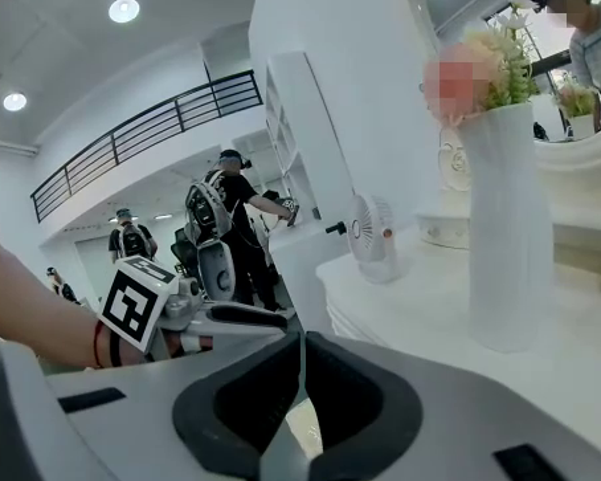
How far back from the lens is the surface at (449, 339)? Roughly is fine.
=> 20 cm.
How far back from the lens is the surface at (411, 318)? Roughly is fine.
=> 27 cm.
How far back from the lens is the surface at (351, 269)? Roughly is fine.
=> 52 cm.
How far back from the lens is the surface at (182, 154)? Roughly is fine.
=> 312 cm.
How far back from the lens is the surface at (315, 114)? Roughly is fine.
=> 108 cm.
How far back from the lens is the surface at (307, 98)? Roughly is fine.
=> 106 cm.
